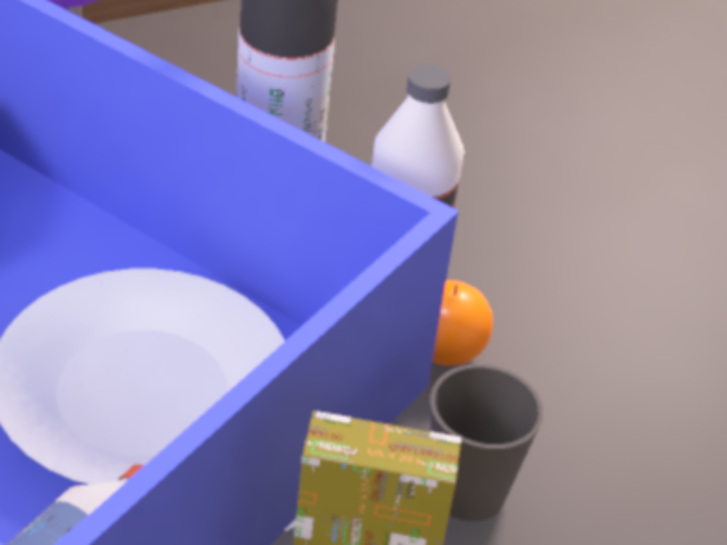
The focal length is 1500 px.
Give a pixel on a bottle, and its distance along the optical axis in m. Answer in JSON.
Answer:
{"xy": [290, 8], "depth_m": 1.133}

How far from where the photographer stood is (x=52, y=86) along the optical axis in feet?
3.89

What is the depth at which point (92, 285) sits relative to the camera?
3.721 feet

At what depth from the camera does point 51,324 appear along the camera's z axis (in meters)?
1.11

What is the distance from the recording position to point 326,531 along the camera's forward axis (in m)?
0.89

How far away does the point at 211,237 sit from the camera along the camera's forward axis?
3.821 feet

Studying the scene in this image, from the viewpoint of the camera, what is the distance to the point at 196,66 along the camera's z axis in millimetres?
1400

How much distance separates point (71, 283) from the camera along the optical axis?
113.0 centimetres

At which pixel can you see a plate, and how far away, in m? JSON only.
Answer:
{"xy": [121, 367], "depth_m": 1.099}

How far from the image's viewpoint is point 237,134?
108.3cm

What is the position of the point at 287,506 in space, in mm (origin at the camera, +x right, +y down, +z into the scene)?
(-51, 154, 997)

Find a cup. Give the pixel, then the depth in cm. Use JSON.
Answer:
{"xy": [486, 419], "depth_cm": 104.5}

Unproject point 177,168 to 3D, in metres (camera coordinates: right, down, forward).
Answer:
(-0.142, -0.080, 1.144)
